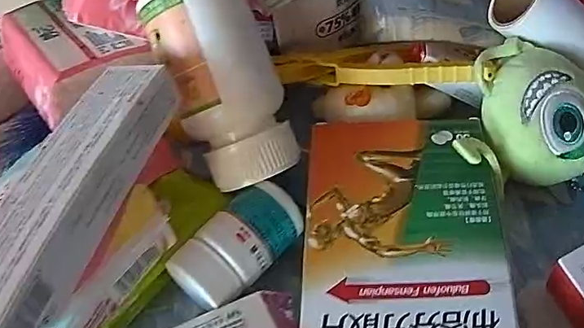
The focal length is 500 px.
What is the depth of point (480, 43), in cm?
24.8
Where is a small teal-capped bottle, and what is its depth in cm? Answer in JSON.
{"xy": [235, 247], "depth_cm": 20.9}
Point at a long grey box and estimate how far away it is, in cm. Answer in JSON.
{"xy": [56, 214], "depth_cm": 15.8}
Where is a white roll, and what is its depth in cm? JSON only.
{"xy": [561, 31], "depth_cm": 21.3}
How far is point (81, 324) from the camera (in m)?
0.18
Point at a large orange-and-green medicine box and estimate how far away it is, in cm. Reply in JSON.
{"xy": [402, 271], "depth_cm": 19.1}
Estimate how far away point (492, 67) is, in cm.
23.0
